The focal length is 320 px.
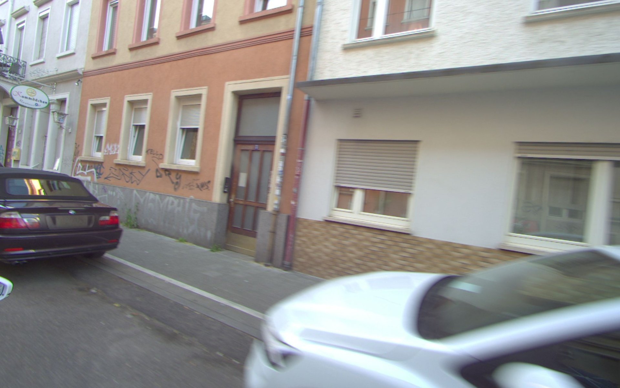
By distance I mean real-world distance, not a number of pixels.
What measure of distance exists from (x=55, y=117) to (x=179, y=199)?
6.67 metres

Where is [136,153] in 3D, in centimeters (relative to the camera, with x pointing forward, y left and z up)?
(988, 543, 146)

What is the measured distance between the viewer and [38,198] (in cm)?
446

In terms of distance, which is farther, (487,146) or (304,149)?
(304,149)

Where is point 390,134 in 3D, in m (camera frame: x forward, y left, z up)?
(5.26, -1.31, 1.09)

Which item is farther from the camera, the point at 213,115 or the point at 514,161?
the point at 213,115

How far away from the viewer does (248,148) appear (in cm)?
715

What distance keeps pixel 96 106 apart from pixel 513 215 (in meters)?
12.4

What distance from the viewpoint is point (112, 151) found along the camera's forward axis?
9716 mm

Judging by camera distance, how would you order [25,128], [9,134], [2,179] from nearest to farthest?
[2,179]
[25,128]
[9,134]

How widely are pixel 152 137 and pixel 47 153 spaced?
294 inches

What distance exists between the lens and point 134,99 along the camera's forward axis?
365 inches

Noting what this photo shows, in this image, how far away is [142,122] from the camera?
9371mm

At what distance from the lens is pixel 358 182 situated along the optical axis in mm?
5569

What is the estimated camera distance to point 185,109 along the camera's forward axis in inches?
331

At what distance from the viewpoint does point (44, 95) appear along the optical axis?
11859 mm

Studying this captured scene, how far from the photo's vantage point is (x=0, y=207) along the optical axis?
13.2 ft

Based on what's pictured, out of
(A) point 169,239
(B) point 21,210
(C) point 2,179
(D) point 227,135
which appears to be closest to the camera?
(B) point 21,210

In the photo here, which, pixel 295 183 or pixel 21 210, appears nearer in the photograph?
pixel 21 210

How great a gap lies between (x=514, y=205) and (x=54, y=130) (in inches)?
595

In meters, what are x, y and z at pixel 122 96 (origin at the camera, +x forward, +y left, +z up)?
(9.64, 5.72, 3.10)

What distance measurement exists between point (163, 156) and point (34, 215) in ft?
14.8

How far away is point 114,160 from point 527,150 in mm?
10233
